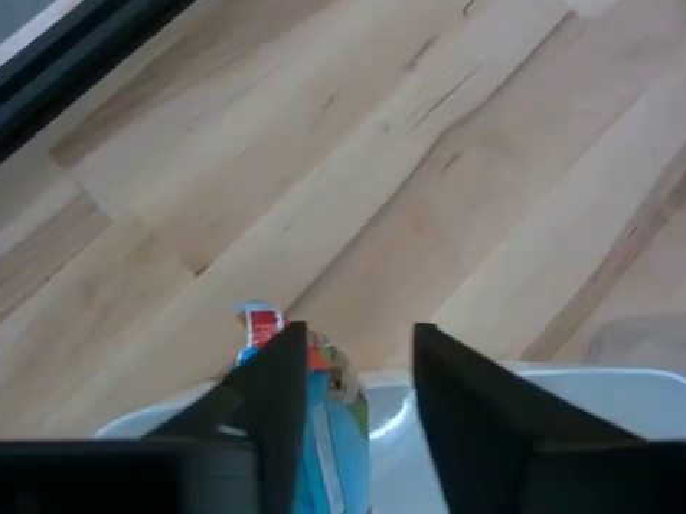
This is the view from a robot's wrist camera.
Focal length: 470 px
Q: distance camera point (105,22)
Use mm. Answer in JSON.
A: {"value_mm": 194}
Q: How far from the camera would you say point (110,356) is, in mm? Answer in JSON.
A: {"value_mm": 199}
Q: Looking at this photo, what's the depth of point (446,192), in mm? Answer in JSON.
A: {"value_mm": 228}
